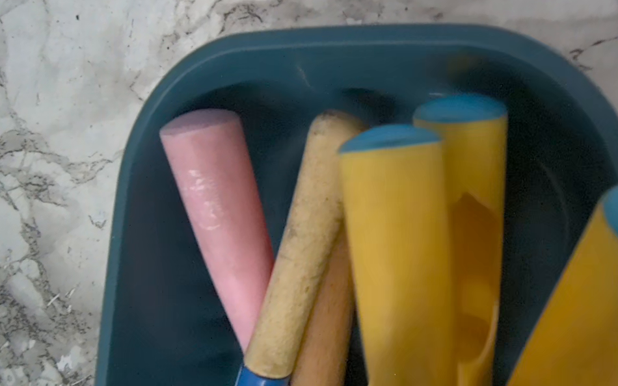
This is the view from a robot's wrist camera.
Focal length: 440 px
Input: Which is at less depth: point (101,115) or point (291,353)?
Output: point (291,353)
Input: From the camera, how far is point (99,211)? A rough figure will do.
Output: 279 millimetres
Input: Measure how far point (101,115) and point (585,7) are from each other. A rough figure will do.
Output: 258 millimetres
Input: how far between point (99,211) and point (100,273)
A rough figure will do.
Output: 32 millimetres
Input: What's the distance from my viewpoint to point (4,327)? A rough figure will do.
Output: 316 millimetres
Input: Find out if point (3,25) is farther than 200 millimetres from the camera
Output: yes
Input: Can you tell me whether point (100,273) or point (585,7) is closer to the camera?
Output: point (585,7)
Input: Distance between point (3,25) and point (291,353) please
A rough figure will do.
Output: 298 millimetres
